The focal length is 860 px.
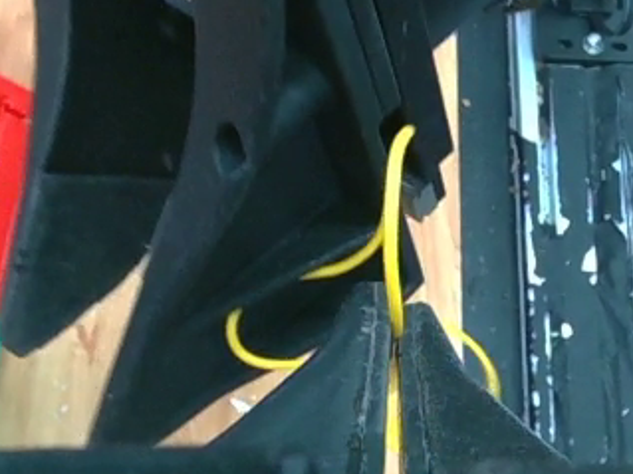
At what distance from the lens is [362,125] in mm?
155

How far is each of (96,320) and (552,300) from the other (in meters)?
0.253

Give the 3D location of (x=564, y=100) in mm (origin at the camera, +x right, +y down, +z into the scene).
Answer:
(154, -85, 516)

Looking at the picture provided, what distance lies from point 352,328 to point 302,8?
5.2cm

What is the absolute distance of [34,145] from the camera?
198mm

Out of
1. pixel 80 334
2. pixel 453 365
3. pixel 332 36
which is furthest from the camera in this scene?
pixel 80 334

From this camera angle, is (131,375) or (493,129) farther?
(493,129)

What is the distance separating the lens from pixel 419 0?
157 mm

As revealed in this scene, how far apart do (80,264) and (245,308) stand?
5.4 cm

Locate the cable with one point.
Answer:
[389, 217]

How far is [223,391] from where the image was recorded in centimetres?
19.2

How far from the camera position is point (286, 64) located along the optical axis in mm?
148

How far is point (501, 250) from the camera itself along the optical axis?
0.493 m

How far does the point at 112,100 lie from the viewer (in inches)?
7.83

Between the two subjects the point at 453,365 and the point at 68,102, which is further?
the point at 68,102

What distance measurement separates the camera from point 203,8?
0.470ft

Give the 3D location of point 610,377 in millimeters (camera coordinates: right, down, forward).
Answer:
(164, 79, 468)

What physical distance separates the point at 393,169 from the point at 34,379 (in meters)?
0.359
